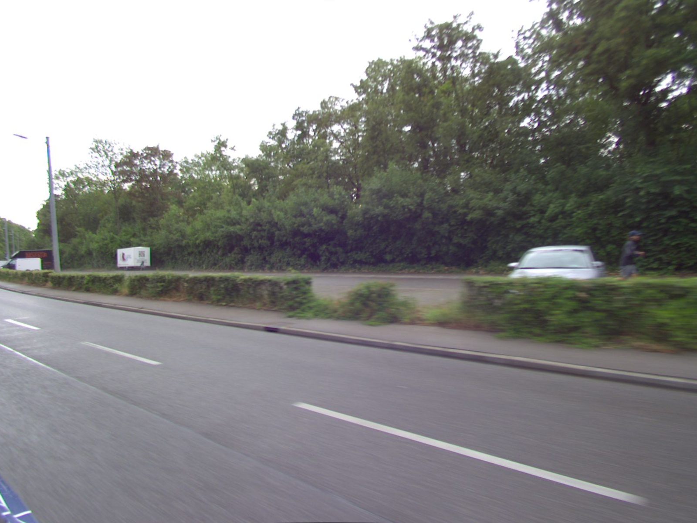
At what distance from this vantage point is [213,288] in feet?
44.7

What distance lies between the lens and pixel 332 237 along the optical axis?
106 feet

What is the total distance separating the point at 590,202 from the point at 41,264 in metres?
59.6

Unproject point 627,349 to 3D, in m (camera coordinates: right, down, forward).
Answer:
(4.06, 1.25, 6.52)

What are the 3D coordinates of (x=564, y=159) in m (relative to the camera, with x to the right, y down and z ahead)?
(13.89, -6.39, 28.59)

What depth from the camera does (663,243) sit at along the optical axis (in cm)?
2034

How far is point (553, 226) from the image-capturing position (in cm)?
2275

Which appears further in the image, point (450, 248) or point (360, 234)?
point (360, 234)

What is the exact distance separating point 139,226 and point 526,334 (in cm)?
6093

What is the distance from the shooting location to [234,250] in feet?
143

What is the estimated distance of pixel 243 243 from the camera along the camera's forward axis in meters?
39.3

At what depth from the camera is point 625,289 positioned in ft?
22.5

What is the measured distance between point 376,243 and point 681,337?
80.8ft

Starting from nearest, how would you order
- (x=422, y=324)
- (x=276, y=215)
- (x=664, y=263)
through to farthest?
1. (x=422, y=324)
2. (x=664, y=263)
3. (x=276, y=215)

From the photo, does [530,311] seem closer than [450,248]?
Yes

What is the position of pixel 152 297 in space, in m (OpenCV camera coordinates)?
(-7.46, 1.34, 16.26)

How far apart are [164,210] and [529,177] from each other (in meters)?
52.6

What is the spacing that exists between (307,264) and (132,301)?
64.5 ft

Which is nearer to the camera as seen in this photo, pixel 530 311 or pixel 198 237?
pixel 530 311

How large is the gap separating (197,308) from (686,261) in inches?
826

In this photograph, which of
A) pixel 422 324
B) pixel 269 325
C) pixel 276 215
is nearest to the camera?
pixel 422 324

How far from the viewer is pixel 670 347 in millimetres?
6225

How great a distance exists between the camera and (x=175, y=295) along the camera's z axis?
15.5 m
